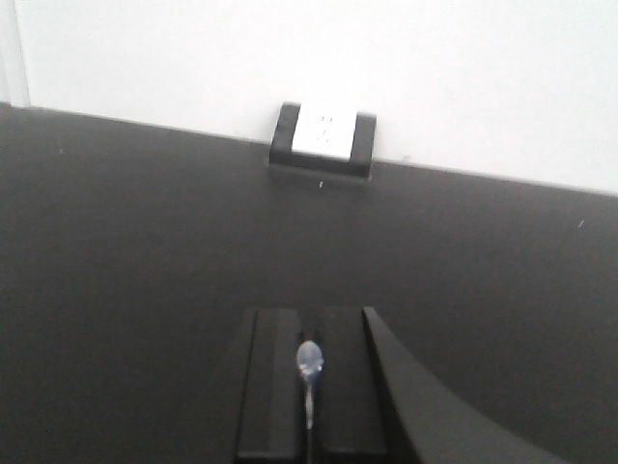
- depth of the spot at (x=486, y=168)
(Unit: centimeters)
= 74.4
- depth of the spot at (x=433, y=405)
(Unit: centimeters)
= 7.9
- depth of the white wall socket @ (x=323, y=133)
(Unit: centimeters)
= 69.7
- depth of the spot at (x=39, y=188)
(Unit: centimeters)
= 55.4
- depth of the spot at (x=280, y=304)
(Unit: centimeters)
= 41.7
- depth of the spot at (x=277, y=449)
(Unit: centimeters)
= 7.3
